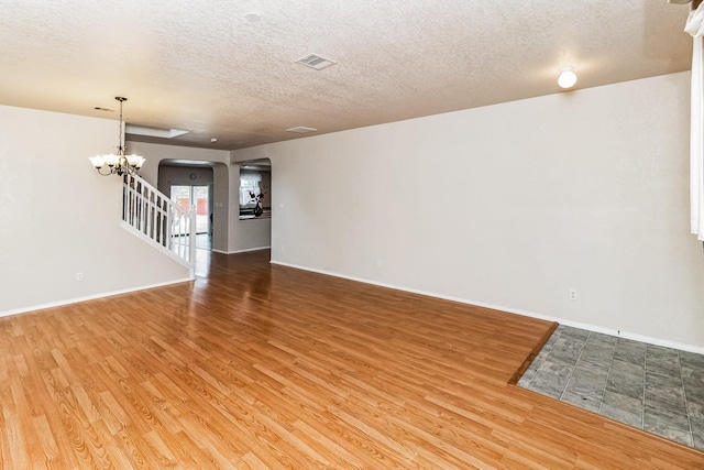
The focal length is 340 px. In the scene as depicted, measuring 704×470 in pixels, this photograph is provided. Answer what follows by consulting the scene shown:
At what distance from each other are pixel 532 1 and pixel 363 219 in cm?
422

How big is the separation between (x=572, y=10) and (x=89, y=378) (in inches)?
178

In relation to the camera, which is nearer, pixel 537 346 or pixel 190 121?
pixel 537 346

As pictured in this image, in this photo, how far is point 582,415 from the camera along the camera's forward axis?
2338mm

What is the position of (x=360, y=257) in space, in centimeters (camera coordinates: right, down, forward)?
(15, 40, 616)

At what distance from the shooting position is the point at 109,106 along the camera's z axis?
14.3 feet

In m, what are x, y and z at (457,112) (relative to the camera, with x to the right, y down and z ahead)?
(1.49, -1.73, 4.78)

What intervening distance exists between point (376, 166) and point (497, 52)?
309 centimetres

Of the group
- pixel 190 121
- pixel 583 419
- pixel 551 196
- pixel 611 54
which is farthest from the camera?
pixel 190 121

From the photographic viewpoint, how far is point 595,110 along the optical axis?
12.3 ft

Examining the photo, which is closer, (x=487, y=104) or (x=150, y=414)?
(x=150, y=414)

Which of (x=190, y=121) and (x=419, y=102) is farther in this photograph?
(x=190, y=121)

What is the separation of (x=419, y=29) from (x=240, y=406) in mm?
2991

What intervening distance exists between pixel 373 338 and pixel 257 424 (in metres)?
1.68

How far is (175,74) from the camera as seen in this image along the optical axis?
326 centimetres

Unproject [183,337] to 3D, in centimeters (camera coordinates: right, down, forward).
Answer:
(-180, 109, 361)

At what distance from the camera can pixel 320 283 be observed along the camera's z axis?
6.04 meters

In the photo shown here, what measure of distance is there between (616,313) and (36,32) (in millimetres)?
5820

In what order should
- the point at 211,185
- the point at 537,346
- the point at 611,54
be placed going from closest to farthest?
the point at 611,54, the point at 537,346, the point at 211,185

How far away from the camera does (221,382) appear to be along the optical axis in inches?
107

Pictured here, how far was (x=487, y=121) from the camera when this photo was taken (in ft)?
14.8

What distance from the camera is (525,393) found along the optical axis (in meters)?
2.61

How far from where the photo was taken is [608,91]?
3652mm
